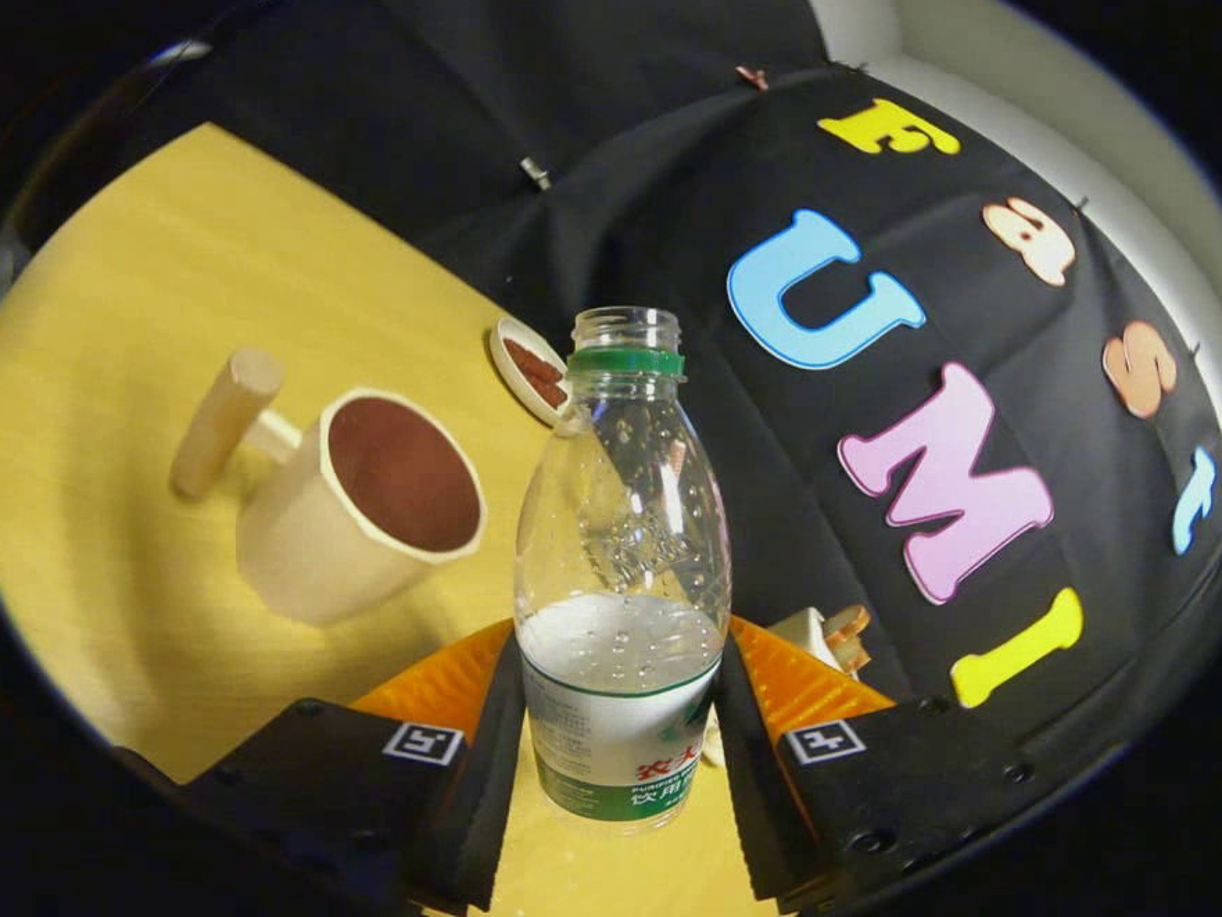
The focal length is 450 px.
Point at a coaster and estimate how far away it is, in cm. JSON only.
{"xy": [530, 369], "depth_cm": 62.0}
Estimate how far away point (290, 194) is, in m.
0.435
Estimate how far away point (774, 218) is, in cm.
81.8
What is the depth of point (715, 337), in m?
0.808
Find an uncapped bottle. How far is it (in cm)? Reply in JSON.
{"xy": [623, 569], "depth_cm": 9.9}
